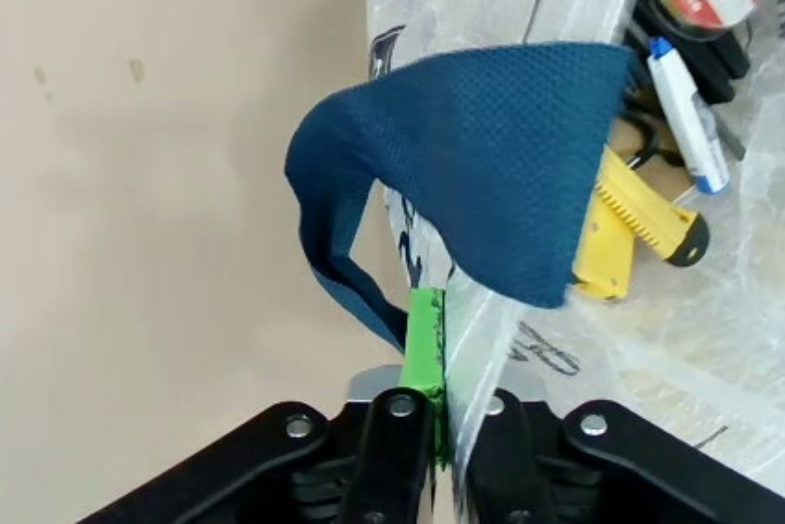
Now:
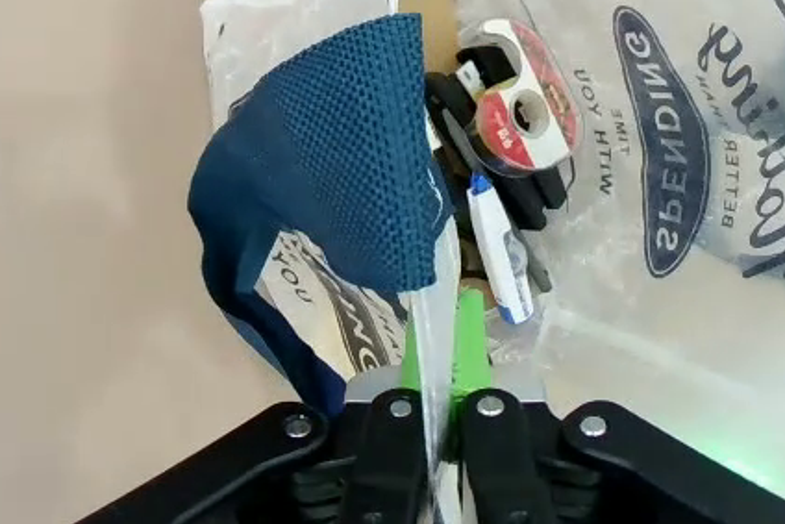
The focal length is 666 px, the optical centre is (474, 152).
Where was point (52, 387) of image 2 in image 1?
[238, 330]
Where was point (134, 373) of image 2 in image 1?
[326, 309]
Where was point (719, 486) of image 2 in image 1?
on the gripper
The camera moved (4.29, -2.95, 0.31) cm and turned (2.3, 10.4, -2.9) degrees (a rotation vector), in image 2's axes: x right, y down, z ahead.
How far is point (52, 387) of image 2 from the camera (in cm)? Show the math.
Match in image 1: (238, 330)
Lens distortion: too large to triangulate
Depth ~ 31.6 cm
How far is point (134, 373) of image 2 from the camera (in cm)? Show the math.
Match in image 1: (326, 309)
Lens distortion: too large to triangulate
Depth ~ 33.9 cm
